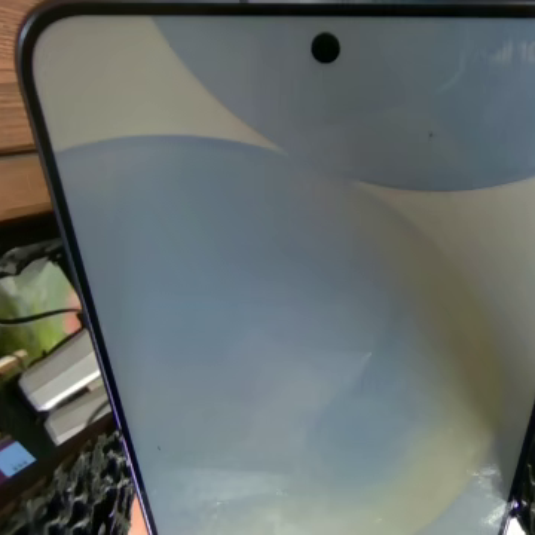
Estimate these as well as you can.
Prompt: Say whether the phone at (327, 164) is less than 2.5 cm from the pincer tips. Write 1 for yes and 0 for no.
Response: 0

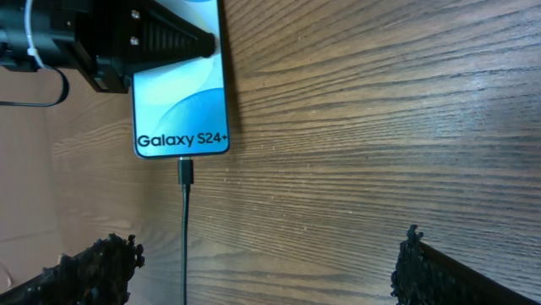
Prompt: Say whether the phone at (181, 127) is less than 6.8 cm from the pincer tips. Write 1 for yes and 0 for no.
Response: 0

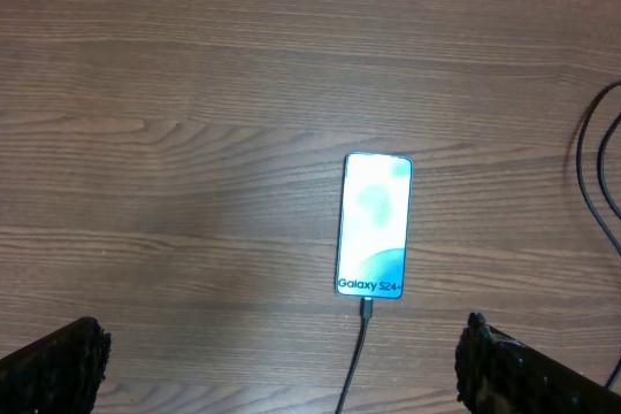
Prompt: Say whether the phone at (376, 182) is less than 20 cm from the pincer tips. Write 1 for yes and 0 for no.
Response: 0

